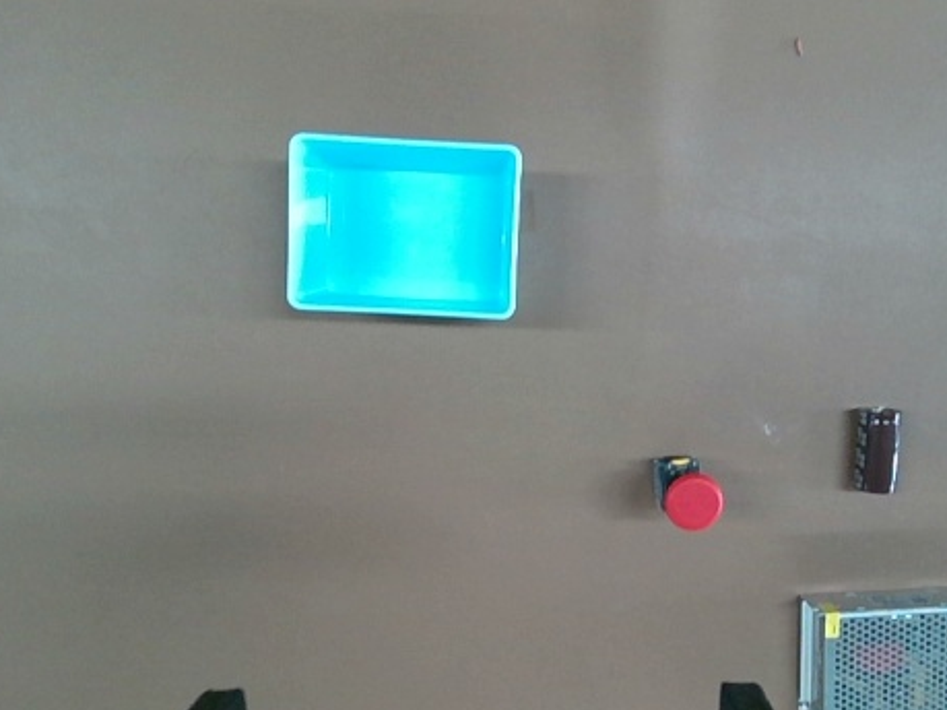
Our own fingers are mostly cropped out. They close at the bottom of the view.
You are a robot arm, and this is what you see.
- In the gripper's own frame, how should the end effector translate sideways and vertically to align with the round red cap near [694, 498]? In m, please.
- Aligning the claw with the round red cap near [694, 498] in gripper coordinates takes 0.113 metres right and 0.033 metres down.
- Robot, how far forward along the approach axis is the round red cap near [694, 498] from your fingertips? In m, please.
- Roughly 0.365 metres ahead of the tips.
